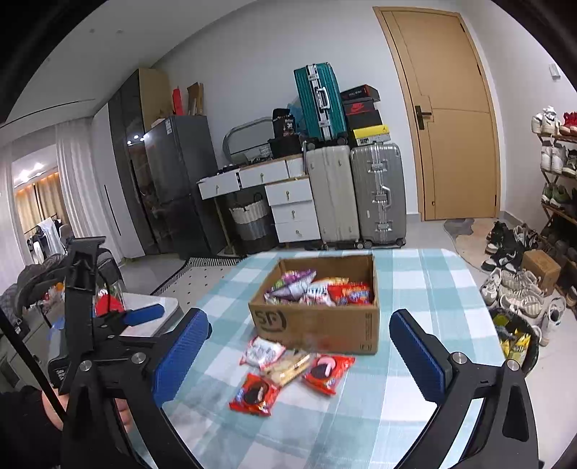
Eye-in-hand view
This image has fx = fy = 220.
pixel (385,78) distance from viewpoint (feet):
4.6
pixel (198,82) distance from viewpoint (feet):
5.7
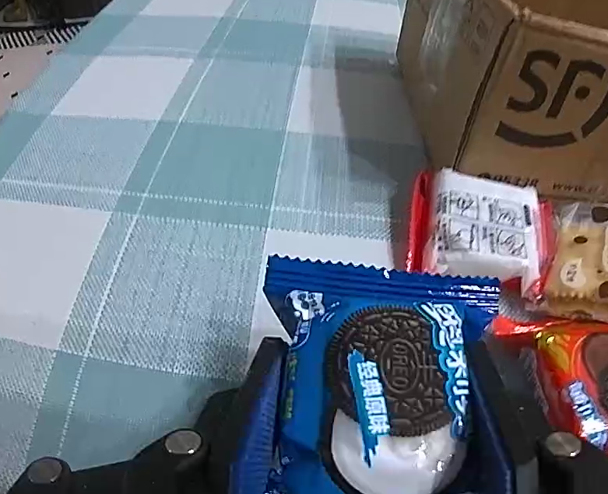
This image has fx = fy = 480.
pixel (574,50) distance from viewpoint (feet):
0.5
pixel (325,337) distance from viewpoint (feet):
0.3
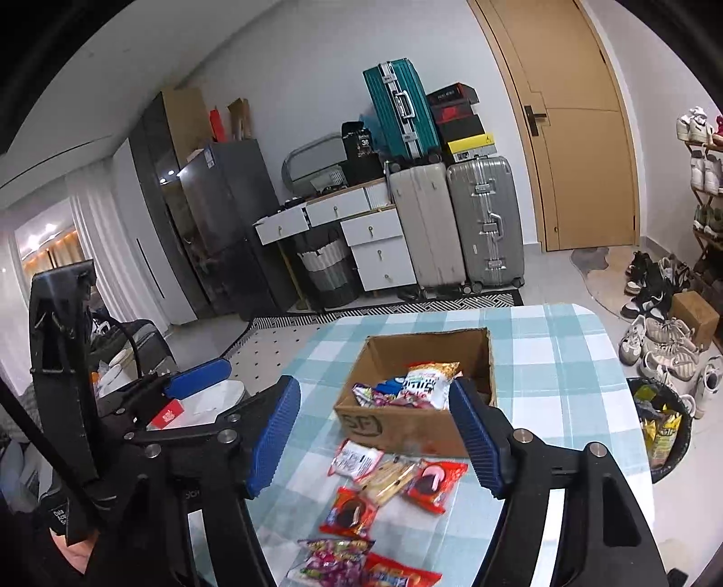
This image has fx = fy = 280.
pixel (594,335) distance from viewpoint (feet):
1.3
pixel (424,351) distance from viewpoint (feet):
1.4
